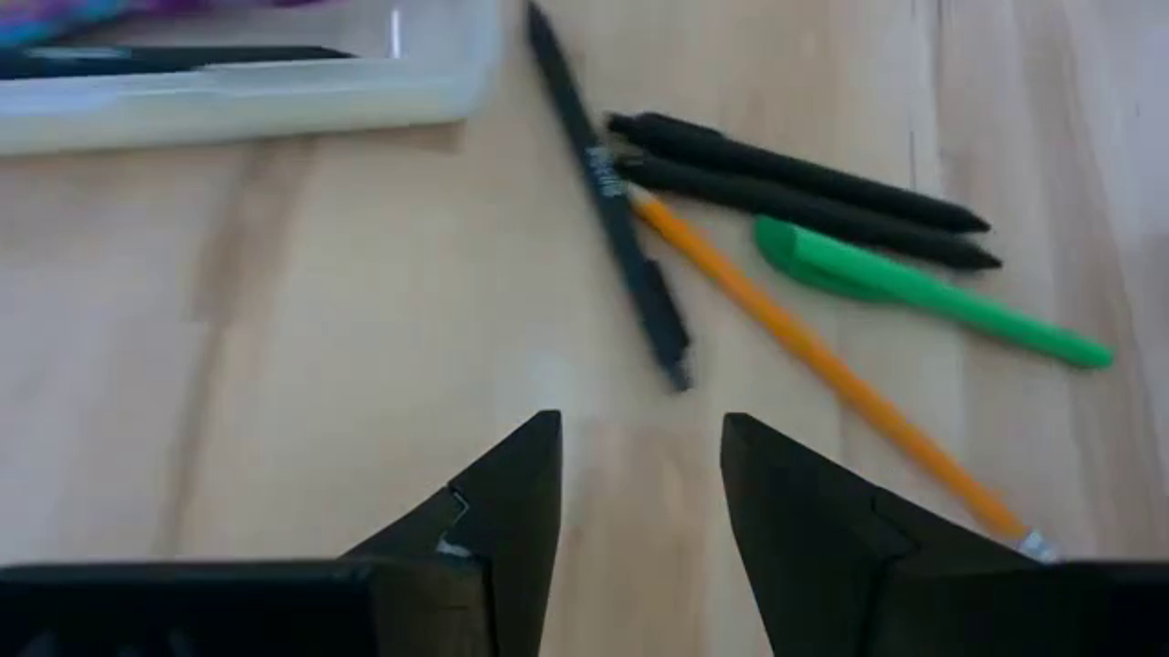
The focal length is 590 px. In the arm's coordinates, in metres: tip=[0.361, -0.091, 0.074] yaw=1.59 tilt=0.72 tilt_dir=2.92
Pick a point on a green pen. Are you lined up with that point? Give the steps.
Green pen: pixel (932, 292)
Going straight down, the gripper lands at: (581, 477)
Error right in the picture ~ 0.114 m
Error up in the picture ~ 0.059 m
Picture right, in the arm's axes = (cos(yaw), sin(yaw)) = (cos(1.59), sin(1.59)) = (-0.019, 1.000)
Picture up, in the arm's axes = (-sin(yaw), cos(yaw)) = (-1.000, -0.019)
Move = error right * picture right + error up * picture up = 0.114 * (-0.019, 1.000) + 0.059 * (-1.000, -0.019) = (-0.061, 0.113) m
New position = tip + move = (0.361, -0.091) + (-0.061, 0.113) = (0.300, 0.022) m
Distance to move = sqrt((-0.061)**2 + 0.113**2) = 0.128 m
Lined up (within 0.02 m)? 0.128 >= 0.02, so no
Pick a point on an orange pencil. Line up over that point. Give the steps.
Orange pencil: pixel (822, 358)
Going straight down, the gripper lands at: (581, 477)
Error right in the picture ~ 0.076 m
Error up in the picture ~ 0.037 m
Picture right, in the arm's axes = (cos(yaw), sin(yaw)) = (cos(1.59), sin(1.59)) = (-0.019, 1.000)
Picture up, in the arm's axes = (-sin(yaw), cos(yaw)) = (-1.000, -0.019)
Move = error right * picture right + error up * picture up = 0.076 * (-0.019, 1.000) + 0.037 * (-1.000, -0.019) = (-0.038, 0.075) m
New position = tip + move = (0.361, -0.091) + (-0.038, 0.075) = (0.323, -0.016) m
Distance to move = sqrt((-0.038)**2 + 0.075**2) = 0.084 m
Lined up before the move (within 0.02 m)? 0.084 >= 0.02, so no
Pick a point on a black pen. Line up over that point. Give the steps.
Black pen: pixel (609, 179)
Going straight down, the gripper lands at: (581, 477)
Error right in the picture ~ 0.007 m
Error up in the picture ~ 0.091 m
Picture right, in the arm's axes = (cos(yaw), sin(yaw)) = (cos(1.59), sin(1.59)) = (-0.019, 1.000)
Picture up, in the arm's axes = (-sin(yaw), cos(yaw)) = (-1.000, -0.019)
Move = error right * picture right + error up * picture up = 0.007 * (-0.019, 1.000) + 0.091 * (-1.000, -0.019) = (-0.091, 0.005) m
New position = tip + move = (0.361, -0.091) + (-0.091, 0.005) = (0.270, -0.086) m
Distance to move = sqrt((-0.091)**2 + 0.005**2) = 0.091 m
Lined up before the move (within 0.02 m)? 0.091 >= 0.02, so no
